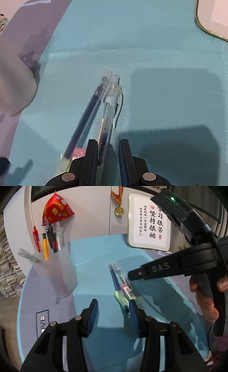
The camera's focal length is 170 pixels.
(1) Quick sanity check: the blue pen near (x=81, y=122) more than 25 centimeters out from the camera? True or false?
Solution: false
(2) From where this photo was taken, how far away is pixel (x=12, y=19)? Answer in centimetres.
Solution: 32.7 centimeters
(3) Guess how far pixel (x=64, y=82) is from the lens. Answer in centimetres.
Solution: 19.8 centimeters
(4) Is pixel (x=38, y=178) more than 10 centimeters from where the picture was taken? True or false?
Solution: true
